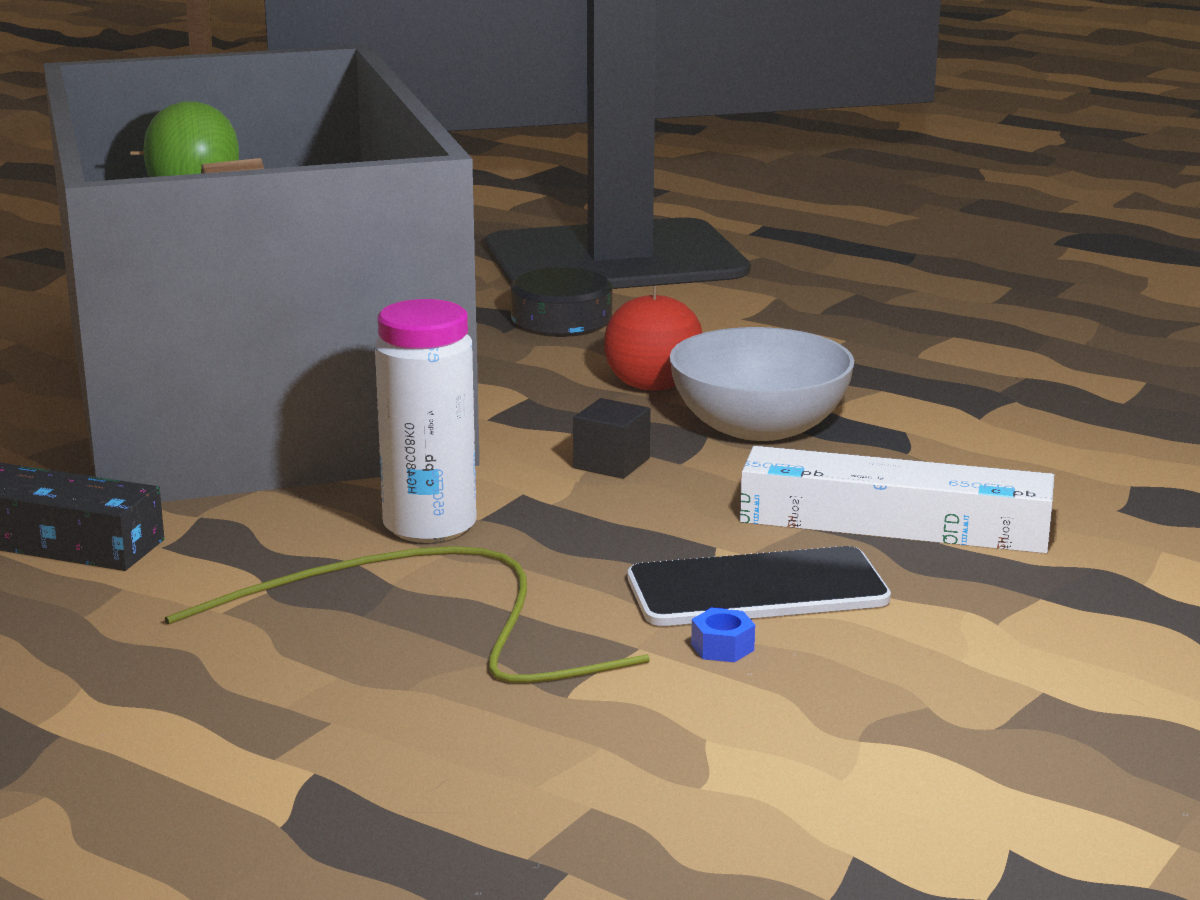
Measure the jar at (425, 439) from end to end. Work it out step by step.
Real size ≈ 15.5 cm
Edges: (422, 299), (428, 542)
Size in the image = √((428 - 422)² + (542 - 299)²) = 243 px
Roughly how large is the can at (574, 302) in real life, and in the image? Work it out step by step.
Real size ≈ 8.2 cm
Edges: (511, 302), (611, 302)
Size in the image = 611 - 511 = 100 px
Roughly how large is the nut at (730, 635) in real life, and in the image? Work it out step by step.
Real size ≈ 3.6 cm
Edges: (691, 635), (754, 635)
Size in the image = 754 - 691 = 63 px
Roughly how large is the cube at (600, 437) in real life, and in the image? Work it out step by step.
Real size ≈ 5.3 cm
Edges: (573, 437), (649, 439)
Size in the image = √((649 - 573)² + (439 - 437)²) = 76 px
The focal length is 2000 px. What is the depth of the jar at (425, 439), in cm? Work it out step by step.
Depth = focal length · real size / size in the image = 2000 · 15.5 / 243 = 127.6 cm
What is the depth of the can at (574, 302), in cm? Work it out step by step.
Depth = focal length · real size / size in the image = 2000 · 8.2 / 100 = 164.0 cm
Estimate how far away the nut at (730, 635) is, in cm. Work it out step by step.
Depth = focal length · real size / size in the image = 2000 · 3.6 / 63 = 114.3 cm
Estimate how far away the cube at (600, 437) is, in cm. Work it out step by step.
Depth = focal length · real size / size in the image = 2000 · 5.3 / 76 = 139.5 cm
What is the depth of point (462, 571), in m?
1.25
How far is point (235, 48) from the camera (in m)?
2.69
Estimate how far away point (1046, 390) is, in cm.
153.3
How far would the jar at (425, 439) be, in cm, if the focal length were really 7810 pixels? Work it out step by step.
Depth = focal length · real size / size in the image = 7810 · 15.5 / 243 = 498.2 cm
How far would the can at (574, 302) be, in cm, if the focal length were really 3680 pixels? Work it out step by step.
Depth = focal length · real size / size in the image = 3680 · 8.2 / 100 = 301.8 cm
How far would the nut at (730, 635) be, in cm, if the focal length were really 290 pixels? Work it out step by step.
Depth = focal length · real size / size in the image = 290 · 3.6 / 63 = 16.6 cm
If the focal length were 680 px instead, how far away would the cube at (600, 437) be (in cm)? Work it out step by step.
Depth = focal length · real size / size in the image = 680 · 5.3 / 76 = 47.4 cm
